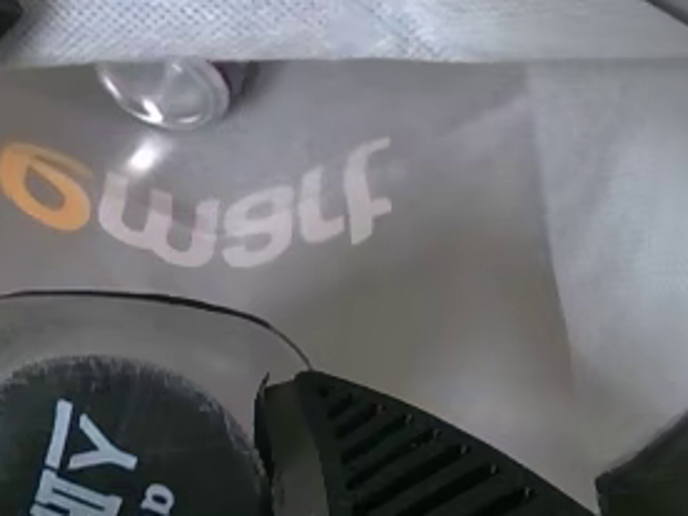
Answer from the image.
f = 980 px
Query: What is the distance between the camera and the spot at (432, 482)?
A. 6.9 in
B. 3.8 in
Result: B. 3.8 in
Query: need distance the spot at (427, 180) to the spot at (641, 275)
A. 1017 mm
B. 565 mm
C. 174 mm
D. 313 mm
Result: C. 174 mm
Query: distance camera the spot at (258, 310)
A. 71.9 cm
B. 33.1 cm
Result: B. 33.1 cm
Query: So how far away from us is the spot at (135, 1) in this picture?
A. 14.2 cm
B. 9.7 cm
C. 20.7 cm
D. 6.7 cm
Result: A. 14.2 cm
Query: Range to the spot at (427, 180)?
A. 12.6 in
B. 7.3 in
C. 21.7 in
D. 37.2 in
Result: A. 12.6 in
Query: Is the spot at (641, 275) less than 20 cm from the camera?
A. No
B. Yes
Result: B. Yes
